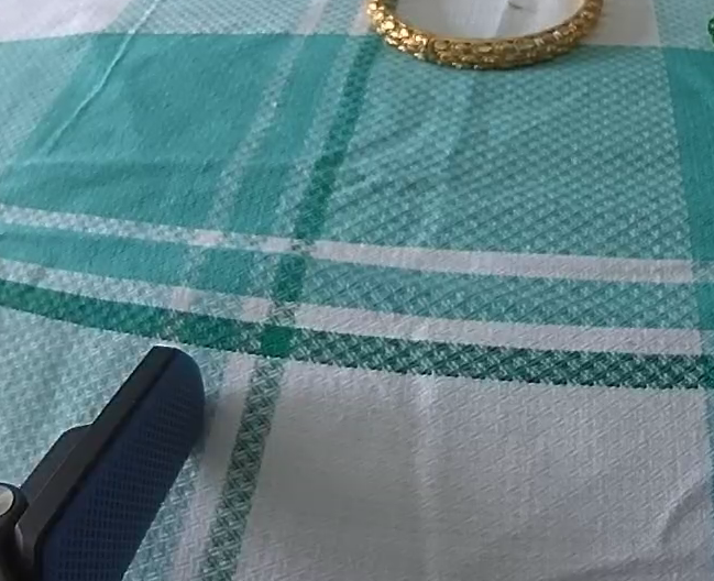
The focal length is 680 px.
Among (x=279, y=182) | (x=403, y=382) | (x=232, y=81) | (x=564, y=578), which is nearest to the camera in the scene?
(x=564, y=578)

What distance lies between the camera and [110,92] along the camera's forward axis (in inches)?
7.03

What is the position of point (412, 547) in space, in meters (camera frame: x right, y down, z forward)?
(0.007, 0.041, 0.102)

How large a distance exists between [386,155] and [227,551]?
3.57 inches

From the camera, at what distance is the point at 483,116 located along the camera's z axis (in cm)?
15.2

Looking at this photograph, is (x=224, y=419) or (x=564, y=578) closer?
(x=564, y=578)

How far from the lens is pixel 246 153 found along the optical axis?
0.157 m

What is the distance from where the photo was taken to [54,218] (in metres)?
0.154

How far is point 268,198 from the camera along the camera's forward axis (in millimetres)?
147

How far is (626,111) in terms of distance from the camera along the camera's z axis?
0.481 ft

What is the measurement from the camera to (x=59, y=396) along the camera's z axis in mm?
127

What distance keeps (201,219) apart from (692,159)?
0.110 meters

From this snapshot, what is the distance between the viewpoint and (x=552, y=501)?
0.102 meters

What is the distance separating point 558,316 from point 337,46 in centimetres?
9.8

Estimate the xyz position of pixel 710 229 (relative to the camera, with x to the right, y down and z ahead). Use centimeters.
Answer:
(7.2, -1.1, 12.5)

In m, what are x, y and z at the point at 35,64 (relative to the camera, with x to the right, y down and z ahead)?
(-0.108, -0.067, 0.196)

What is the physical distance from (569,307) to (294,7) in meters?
0.126

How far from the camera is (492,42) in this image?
15.8 centimetres

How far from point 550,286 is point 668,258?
0.081ft

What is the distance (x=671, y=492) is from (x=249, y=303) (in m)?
0.084

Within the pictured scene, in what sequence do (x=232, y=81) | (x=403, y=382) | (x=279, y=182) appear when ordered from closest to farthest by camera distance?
(x=403, y=382)
(x=279, y=182)
(x=232, y=81)

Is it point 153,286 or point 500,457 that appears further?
point 153,286

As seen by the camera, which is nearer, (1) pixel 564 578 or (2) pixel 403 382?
(1) pixel 564 578
